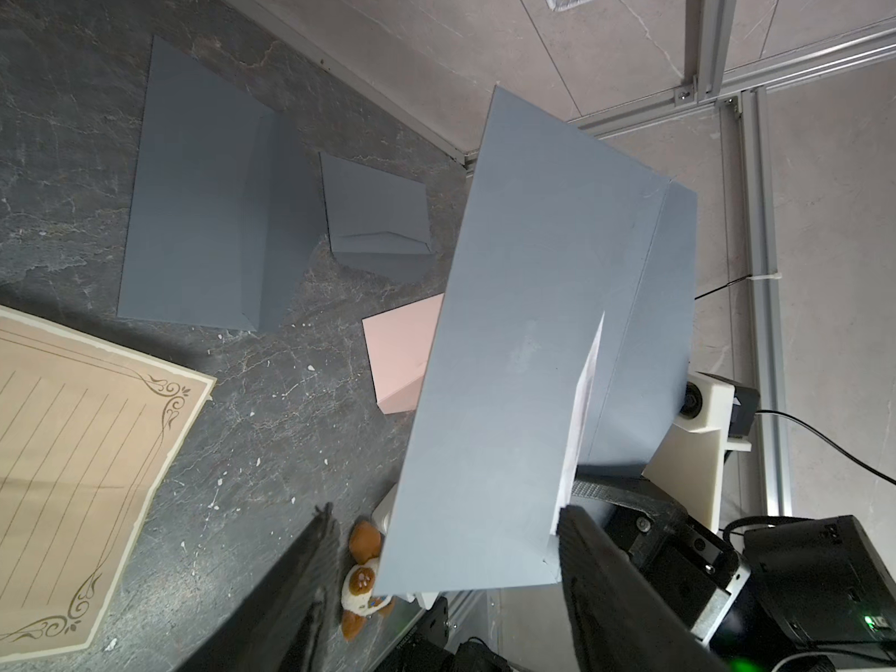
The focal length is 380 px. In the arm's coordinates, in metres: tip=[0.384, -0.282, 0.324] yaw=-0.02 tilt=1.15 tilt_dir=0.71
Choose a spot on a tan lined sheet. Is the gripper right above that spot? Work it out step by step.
Tan lined sheet: pixel (40, 455)
Going straight down, the gripper lands at: (53, 450)
Error right in the image ~ -0.005 m
Error up in the image ~ -0.002 m
Image right, in the arm's axes = (cos(yaw), sin(yaw)) = (cos(-0.02), sin(-0.02)) = (1.000, -0.020)
Image up, in the arm's axes = (-sin(yaw), cos(yaw)) = (0.020, 1.000)
Move = error right * image right + error up * image up = -0.005 * (1.000, -0.020) + (-0.002) * (0.020, 1.000) = (-0.005, -0.002) m
New position = tip + move = (0.384, -0.282) + (-0.005, -0.002) = (0.379, -0.284) m
Distance to move = sqrt((-0.005)**2 + (-0.002)**2) = 0.005 m
Lined up (within 0.02 m)? 0.005 < 0.02, so yes
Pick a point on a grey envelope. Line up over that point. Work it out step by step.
Grey envelope: pixel (525, 348)
Going straight down, the gripper lands at: (53, 450)
Error right in the image ~ 0.083 m
Error up in the image ~ 0.054 m
Image right, in the arm's axes = (cos(yaw), sin(yaw)) = (cos(-0.02), sin(-0.02)) = (1.000, -0.020)
Image up, in the arm's axes = (-sin(yaw), cos(yaw)) = (0.020, 1.000)
Move = error right * image right + error up * image up = 0.083 * (1.000, -0.020) + 0.054 * (0.020, 1.000) = (0.084, 0.052) m
New position = tip + move = (0.384, -0.282) + (0.084, 0.052) = (0.468, -0.230) m
Distance to move = sqrt(0.084**2 + 0.052**2) = 0.099 m
Lined up to begin with (within 0.02 m)? 0.099 >= 0.02, so no
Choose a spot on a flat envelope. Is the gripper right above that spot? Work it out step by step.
Flat envelope: pixel (205, 214)
Going straight down, the gripper lands at: (53, 450)
Error right in the image ~ 0.069 m
Error up in the image ~ 0.184 m
Image right, in the arm's axes = (cos(yaw), sin(yaw)) = (cos(-0.02), sin(-0.02)) = (1.000, -0.020)
Image up, in the arm's axes = (-sin(yaw), cos(yaw)) = (0.020, 1.000)
Move = error right * image right + error up * image up = 0.069 * (1.000, -0.020) + 0.184 * (0.020, 1.000) = (0.073, 0.183) m
New position = tip + move = (0.384, -0.282) + (0.073, 0.183) = (0.457, -0.099) m
Distance to move = sqrt(0.073**2 + 0.183**2) = 0.197 m
Lined up (within 0.02 m)? 0.197 >= 0.02, so no
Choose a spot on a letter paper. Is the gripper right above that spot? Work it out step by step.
Letter paper: pixel (583, 401)
Going straight down, the gripper lands at: (53, 450)
Error right in the image ~ 0.123 m
Error up in the image ~ 0.030 m
Image right, in the arm's axes = (cos(yaw), sin(yaw)) = (cos(-0.02), sin(-0.02)) = (1.000, -0.020)
Image up, in the arm's axes = (-sin(yaw), cos(yaw)) = (0.020, 1.000)
Move = error right * image right + error up * image up = 0.123 * (1.000, -0.020) + 0.030 * (0.020, 1.000) = (0.124, 0.028) m
New position = tip + move = (0.384, -0.282) + (0.124, 0.028) = (0.508, -0.254) m
Distance to move = sqrt(0.124**2 + 0.028**2) = 0.127 m
Lined up (within 0.02 m)? 0.127 >= 0.02, so no
